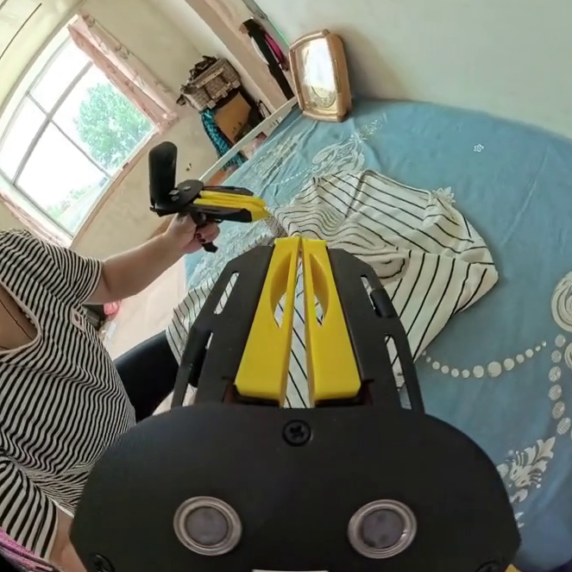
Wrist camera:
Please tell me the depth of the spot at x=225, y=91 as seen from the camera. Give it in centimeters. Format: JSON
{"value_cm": 215.2}
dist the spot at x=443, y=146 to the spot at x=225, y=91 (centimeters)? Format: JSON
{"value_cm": 272.2}
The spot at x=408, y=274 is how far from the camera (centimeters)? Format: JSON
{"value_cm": 43.7}
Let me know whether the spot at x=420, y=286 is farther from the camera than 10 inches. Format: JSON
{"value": true}
